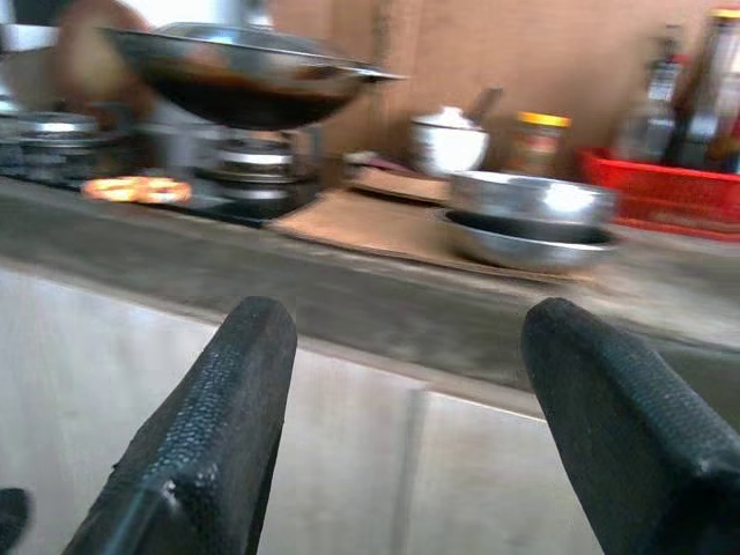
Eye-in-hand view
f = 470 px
which nearer the spot at (268, 461) or the spot at (97, 383): The spot at (268, 461)
camera range to the spot at (427, 125): 815 millimeters
viewer distance to the spot at (429, 34): 867 millimeters
